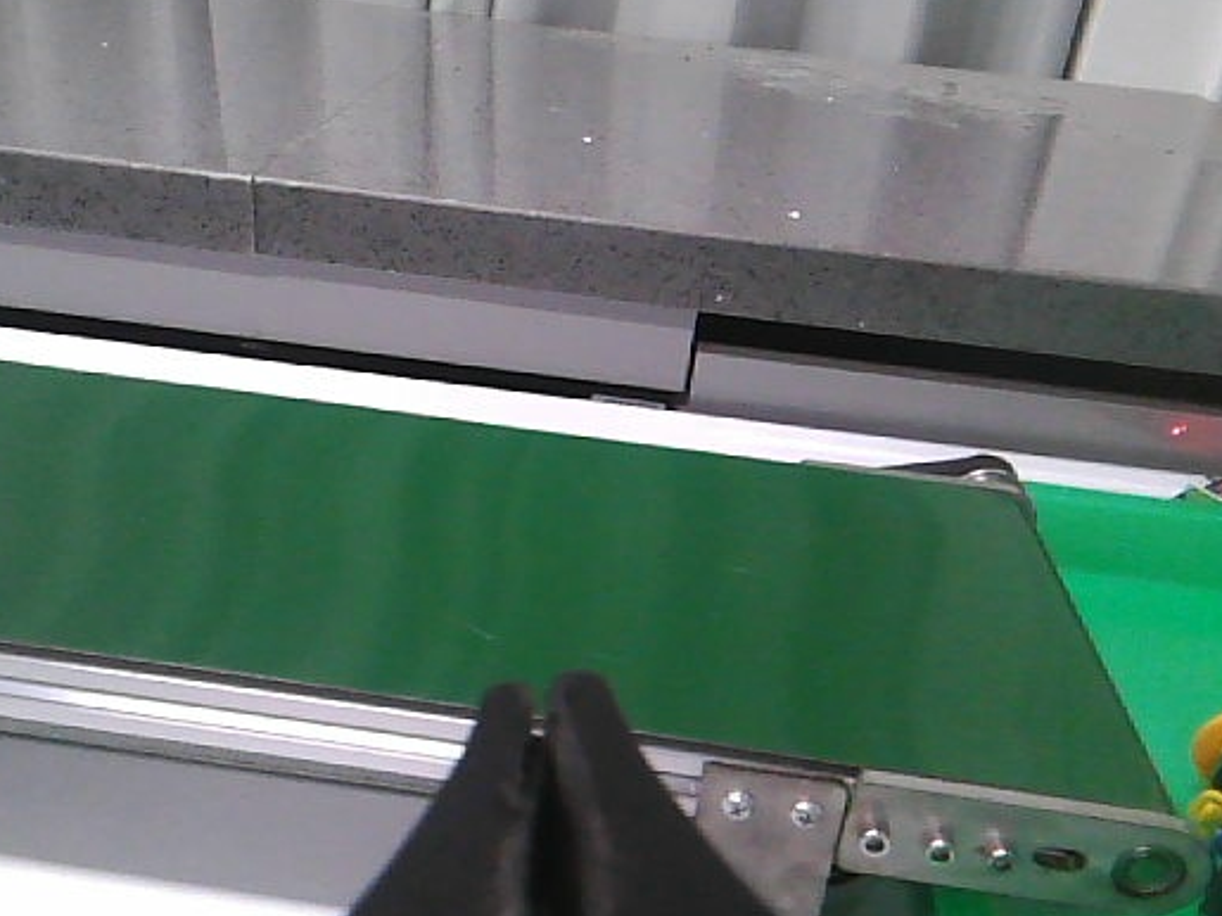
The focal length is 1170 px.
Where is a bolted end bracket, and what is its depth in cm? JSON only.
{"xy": [971, 843], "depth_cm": 27.0}
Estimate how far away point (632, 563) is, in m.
0.342
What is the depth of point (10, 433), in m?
0.379
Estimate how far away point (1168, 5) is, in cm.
102.9
